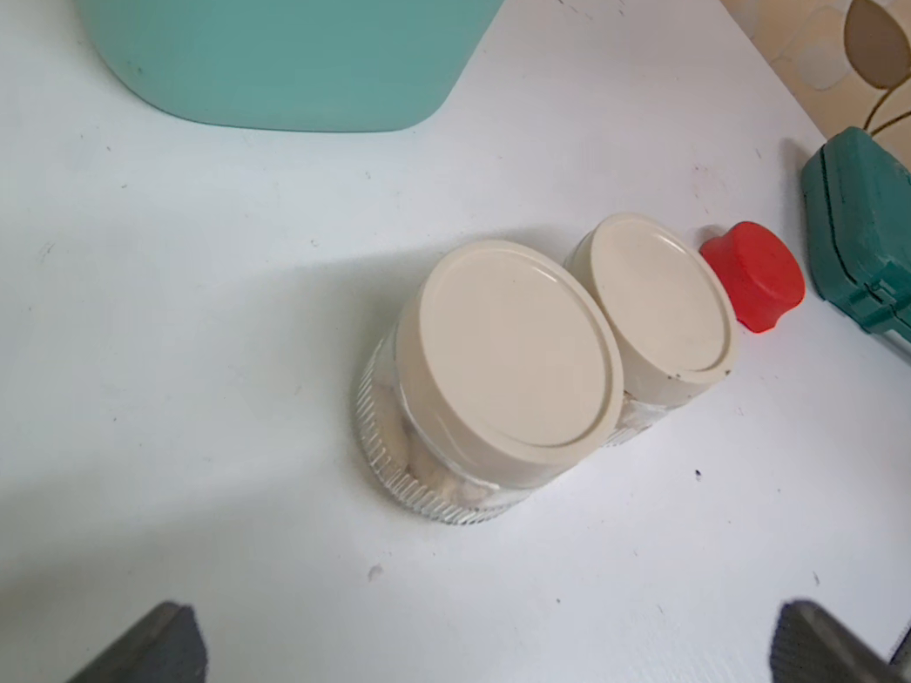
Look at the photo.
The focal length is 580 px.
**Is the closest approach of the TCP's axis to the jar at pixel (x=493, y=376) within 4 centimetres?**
yes

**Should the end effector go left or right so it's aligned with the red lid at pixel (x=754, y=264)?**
The red lid at pixel (x=754, y=264)? right.

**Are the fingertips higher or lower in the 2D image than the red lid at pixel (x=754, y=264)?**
In the 2D image, the fingertips appear lower than the red lid at pixel (x=754, y=264).

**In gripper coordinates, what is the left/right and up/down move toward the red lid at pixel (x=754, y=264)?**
The gripper should go 17.4 centimetres right and 6.4 centimetres down.

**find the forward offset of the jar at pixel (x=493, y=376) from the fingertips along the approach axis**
That'd be 9.2 centimetres.

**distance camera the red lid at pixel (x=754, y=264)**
I'd say 38.1 centimetres.

